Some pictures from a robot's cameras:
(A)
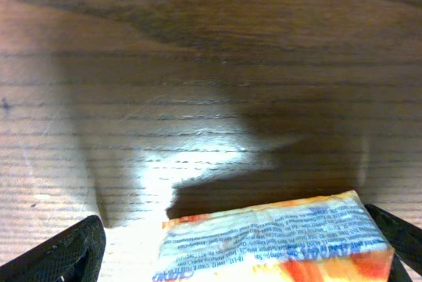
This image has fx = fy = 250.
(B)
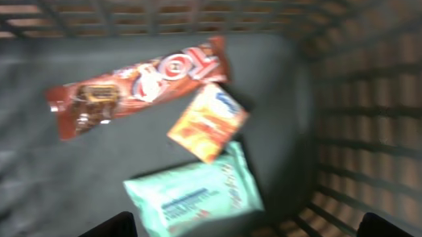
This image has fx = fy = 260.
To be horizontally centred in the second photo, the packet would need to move right.
